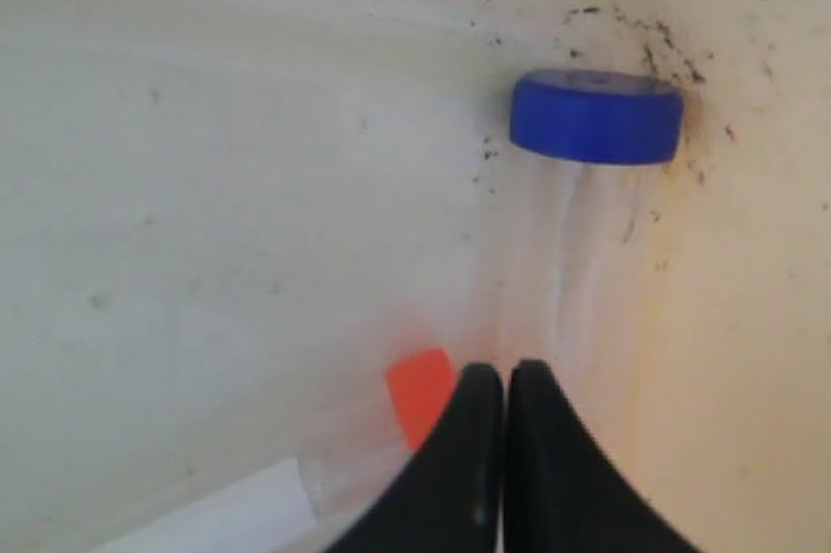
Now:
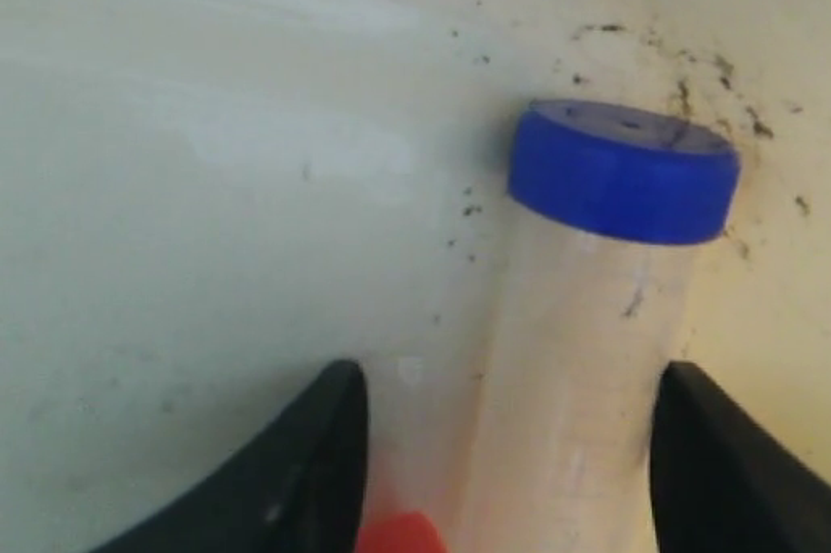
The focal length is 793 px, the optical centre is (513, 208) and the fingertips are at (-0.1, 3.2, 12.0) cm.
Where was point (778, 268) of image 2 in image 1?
[721, 187]
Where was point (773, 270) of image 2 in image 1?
[718, 189]
